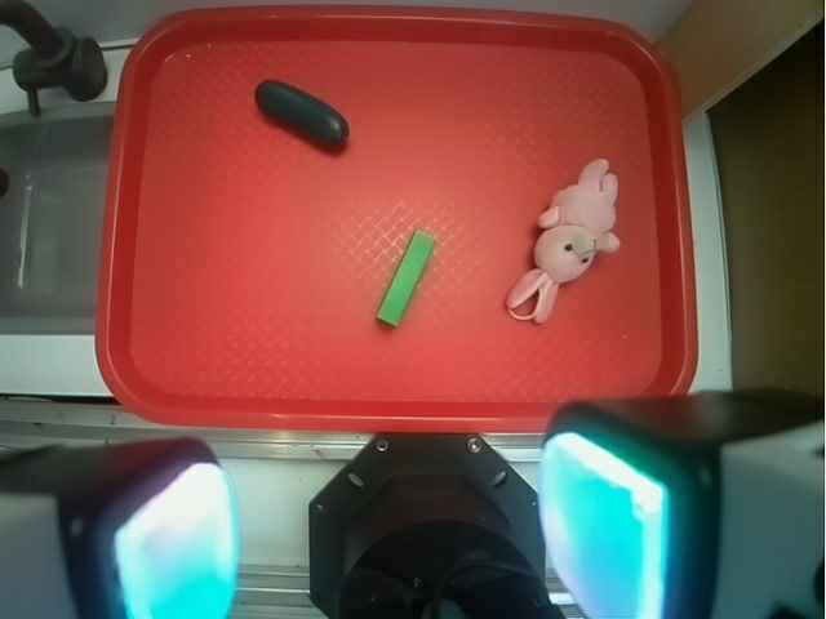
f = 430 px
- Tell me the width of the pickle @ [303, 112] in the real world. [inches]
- 1.0 inches
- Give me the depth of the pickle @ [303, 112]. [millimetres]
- 285 millimetres
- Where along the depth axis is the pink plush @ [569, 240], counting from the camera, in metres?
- 0.278 metres
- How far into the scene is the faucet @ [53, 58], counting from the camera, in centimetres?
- 27.1 centimetres
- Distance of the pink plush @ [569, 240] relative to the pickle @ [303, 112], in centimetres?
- 19.8 centimetres
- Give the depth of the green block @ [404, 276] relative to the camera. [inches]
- 10.8 inches
